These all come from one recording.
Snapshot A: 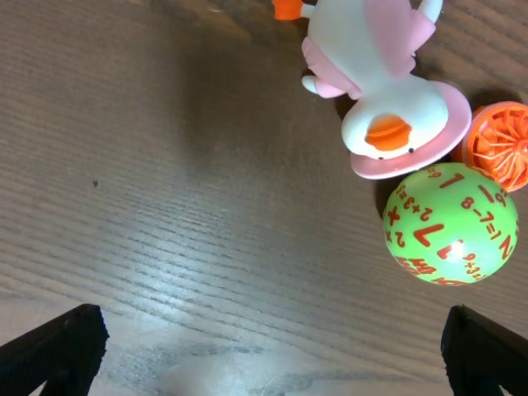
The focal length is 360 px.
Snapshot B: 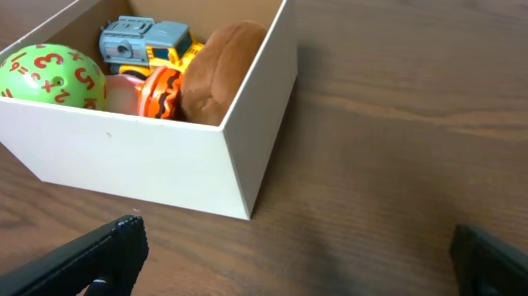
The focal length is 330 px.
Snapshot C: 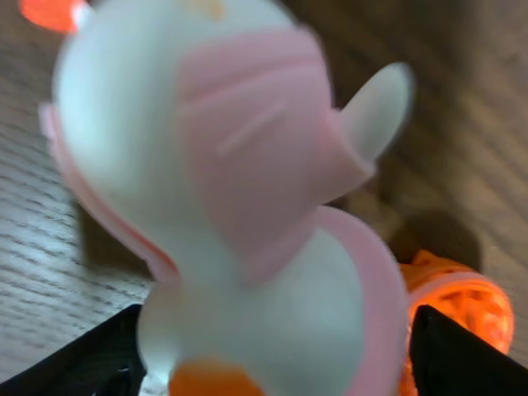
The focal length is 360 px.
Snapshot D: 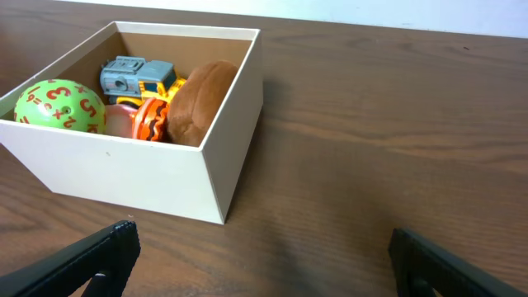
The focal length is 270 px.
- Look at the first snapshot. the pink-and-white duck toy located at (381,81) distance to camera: 169 mm
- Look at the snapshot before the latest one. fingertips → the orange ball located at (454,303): 62 mm
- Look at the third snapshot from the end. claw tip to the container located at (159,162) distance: 143 mm
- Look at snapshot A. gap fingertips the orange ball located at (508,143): 181 mm
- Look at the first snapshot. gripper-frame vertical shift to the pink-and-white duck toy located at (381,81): Up 47 mm
